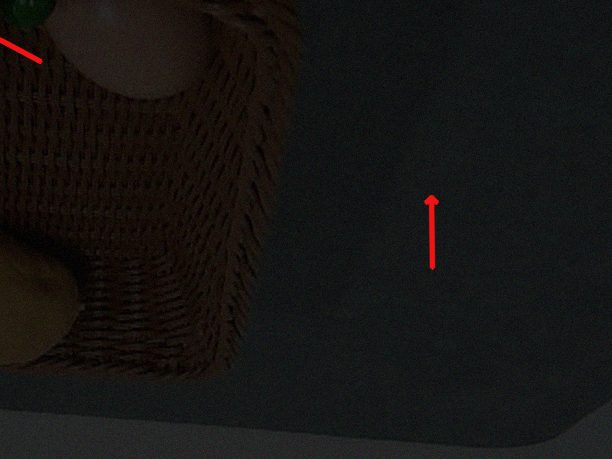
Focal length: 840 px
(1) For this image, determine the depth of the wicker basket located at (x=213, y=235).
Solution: 32.7 cm
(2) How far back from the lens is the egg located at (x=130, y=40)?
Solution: 23.3 cm
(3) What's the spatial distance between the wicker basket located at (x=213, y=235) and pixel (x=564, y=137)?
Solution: 14.8 cm
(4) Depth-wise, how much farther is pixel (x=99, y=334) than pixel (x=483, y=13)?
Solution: 13.6 cm
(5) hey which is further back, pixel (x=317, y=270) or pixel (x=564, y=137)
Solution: pixel (x=317, y=270)
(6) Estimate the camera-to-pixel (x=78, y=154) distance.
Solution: 34.9 cm
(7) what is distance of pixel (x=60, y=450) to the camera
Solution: 69.1 cm
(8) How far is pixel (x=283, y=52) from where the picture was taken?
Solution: 21.8 cm
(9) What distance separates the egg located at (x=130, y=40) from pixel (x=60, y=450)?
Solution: 53.6 cm
